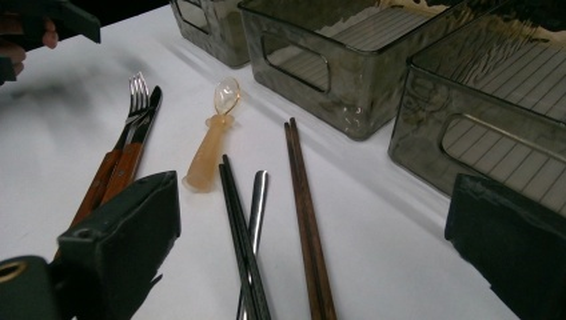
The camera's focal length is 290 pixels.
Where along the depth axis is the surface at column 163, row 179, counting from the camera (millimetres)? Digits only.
79
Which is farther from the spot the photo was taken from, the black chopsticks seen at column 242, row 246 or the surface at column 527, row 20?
surface at column 527, row 20
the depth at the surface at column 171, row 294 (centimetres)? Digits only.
16.5
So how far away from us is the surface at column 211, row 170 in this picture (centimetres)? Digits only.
22.0
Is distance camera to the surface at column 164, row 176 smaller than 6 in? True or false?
True.
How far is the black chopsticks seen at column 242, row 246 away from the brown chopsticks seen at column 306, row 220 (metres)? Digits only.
0.043
